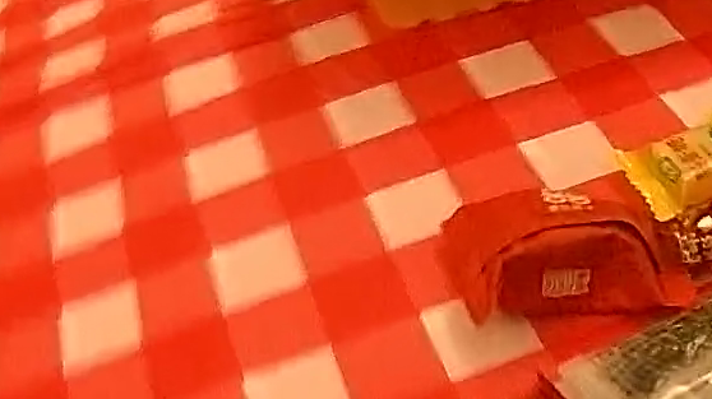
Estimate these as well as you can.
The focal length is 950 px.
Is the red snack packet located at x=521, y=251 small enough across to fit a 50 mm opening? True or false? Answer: True
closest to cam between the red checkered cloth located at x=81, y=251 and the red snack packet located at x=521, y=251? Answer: The red snack packet sits closer.
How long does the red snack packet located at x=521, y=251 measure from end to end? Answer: Probably 62 mm.
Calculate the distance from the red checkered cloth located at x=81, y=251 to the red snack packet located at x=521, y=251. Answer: The distance is about 161 mm.
